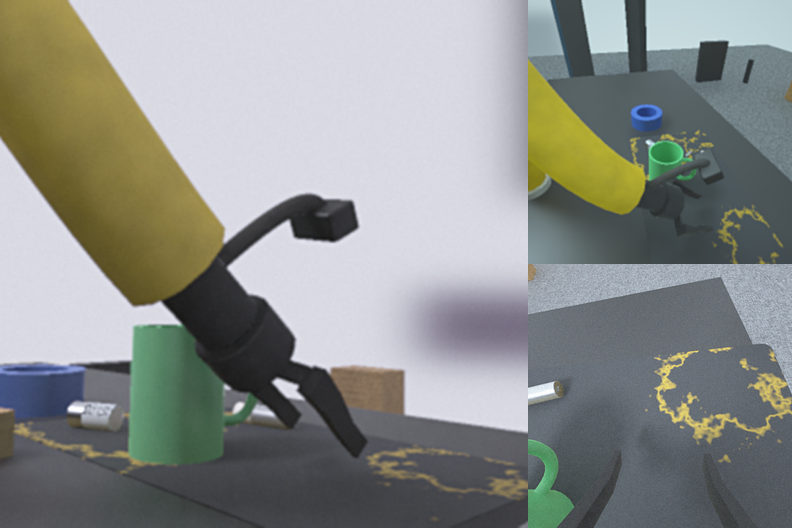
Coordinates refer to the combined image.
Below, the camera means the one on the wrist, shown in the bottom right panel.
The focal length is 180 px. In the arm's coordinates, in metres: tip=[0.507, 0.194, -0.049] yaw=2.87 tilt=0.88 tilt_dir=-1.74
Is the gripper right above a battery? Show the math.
Battery: pixel (545, 392)
Where the gripper would land if it went straight down: (665, 463)
Offset right in the image ≈ -0.143 m
Offset up in the image ≈ 0.073 m
Image right, in the arm's axes = (cos(yaw), sin(yaw)) = (cos(2.87), sin(2.87)) = (-0.963, 0.268)
Image up, in the arm's axes = (-sin(yaw), cos(yaw)) = (-0.268, -0.963)
Move = offset right · image right + offset up · image up = -0.143 · (-0.963, 0.268) + 0.073 · (-0.268, -0.963) = (0.118, -0.109) m
Goal = tip + move = (0.507, 0.194) + (0.118, -0.109) = (0.625, 0.085) m
Distance to move = √(0.118² + (-0.109)²) = 0.161 m
Lined up (within 0.02 m)? 0.161 ≥ 0.02, so no
